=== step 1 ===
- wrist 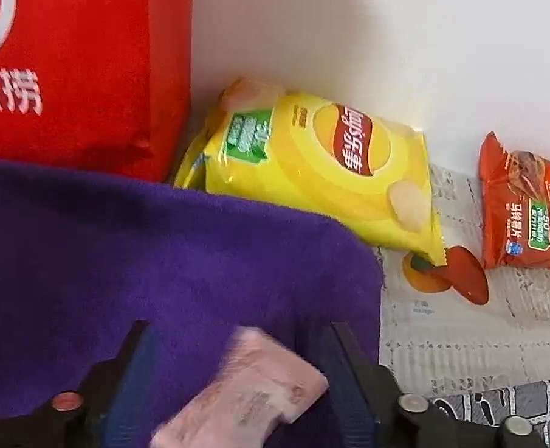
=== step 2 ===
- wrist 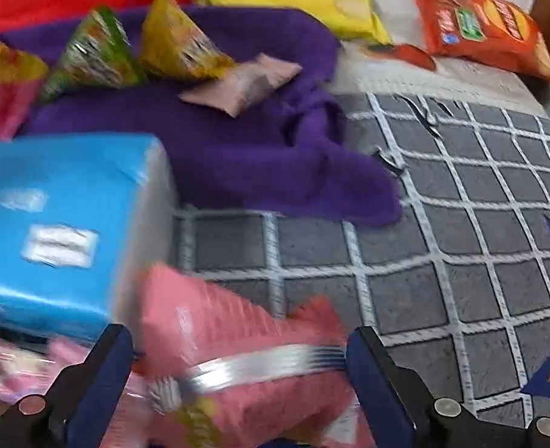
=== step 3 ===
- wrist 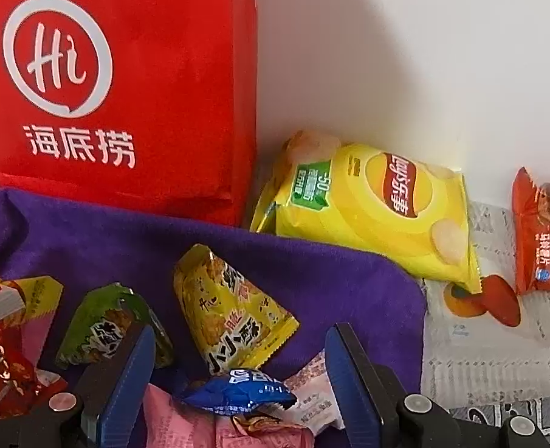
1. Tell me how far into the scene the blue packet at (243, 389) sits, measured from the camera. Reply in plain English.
From where the picture was taken, the blue packet at (243, 389) is about 0.169 m away.
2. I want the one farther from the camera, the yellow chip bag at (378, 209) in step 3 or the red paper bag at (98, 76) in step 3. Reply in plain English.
Of the yellow chip bag at (378, 209) in step 3 and the red paper bag at (98, 76) in step 3, the one farther from the camera is the yellow chip bag.
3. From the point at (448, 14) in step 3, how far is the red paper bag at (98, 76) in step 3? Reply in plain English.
The distance from the point at (448, 14) in step 3 to the red paper bag at (98, 76) in step 3 is 0.248 m.
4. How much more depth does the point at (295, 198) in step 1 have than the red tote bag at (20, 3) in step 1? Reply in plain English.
The point at (295, 198) in step 1 is farther from the camera than the red tote bag at (20, 3) in step 1 by 0.104 m.
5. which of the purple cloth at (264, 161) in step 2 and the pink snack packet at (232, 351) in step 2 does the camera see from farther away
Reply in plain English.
For the purple cloth at (264, 161) in step 2 versus the pink snack packet at (232, 351) in step 2, the deeper object is the purple cloth.
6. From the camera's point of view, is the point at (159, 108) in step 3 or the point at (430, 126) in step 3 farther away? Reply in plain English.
Comparing the point at (159, 108) in step 3 and the point at (430, 126) in step 3, the more distant object is the point at (430, 126) in step 3.
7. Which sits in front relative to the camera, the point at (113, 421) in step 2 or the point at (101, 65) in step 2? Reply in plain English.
Of the point at (113, 421) in step 2 and the point at (101, 65) in step 2, the shallower in depth is the point at (113, 421) in step 2.
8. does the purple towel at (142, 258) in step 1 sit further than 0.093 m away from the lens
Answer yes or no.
Yes
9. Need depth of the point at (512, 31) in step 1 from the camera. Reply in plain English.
As far as I can tell, the point at (512, 31) in step 1 is 0.225 m from the camera.
